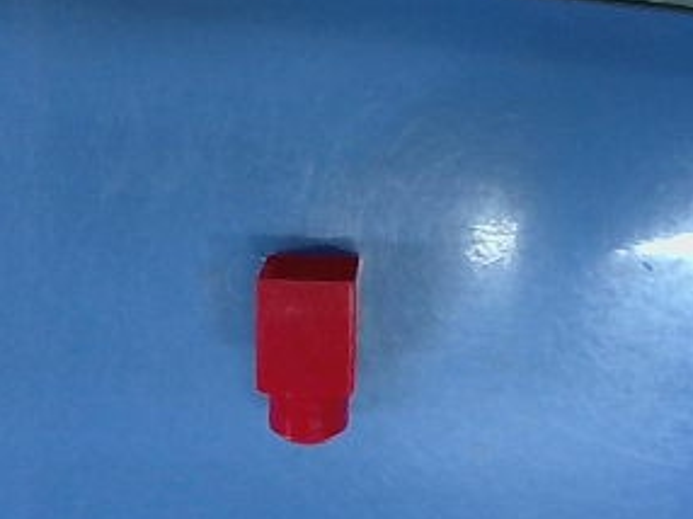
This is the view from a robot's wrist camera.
Prompt: Would the red block at x=306, y=289 go between two walls 6 centimeters apart? Write 1 for yes and 0 for no.
Response: 1

Prompt: What is the length of the red block at x=306, y=289 at its widest or tallest, whichever is longer? No need to be exact.
Response: 6 centimeters.

